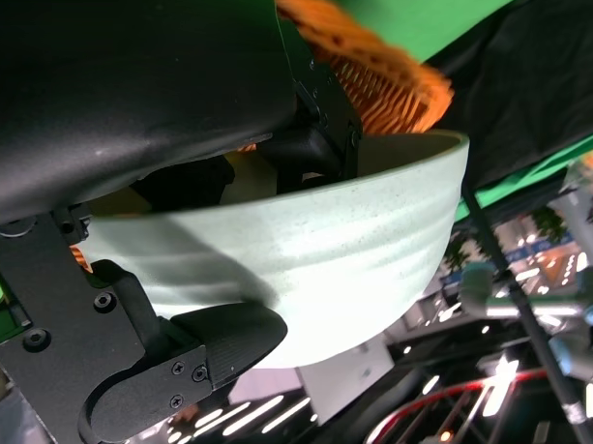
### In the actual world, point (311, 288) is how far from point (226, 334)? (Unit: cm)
Estimated: 2.8 cm.

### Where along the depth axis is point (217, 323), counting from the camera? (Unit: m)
Approximately 0.088 m.

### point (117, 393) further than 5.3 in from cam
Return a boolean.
False

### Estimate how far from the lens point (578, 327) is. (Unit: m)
I'd say 1.278 m.

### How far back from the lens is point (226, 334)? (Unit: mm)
About 86 mm.

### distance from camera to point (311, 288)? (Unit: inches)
Somewhere near 4.1 in.

